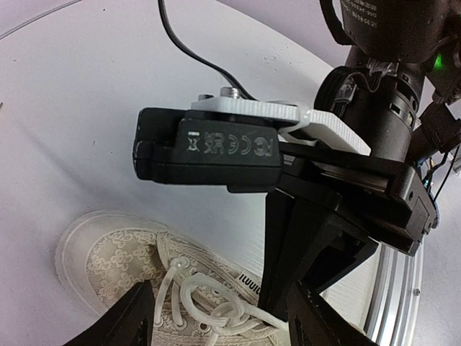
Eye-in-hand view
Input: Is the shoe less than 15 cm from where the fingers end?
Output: yes
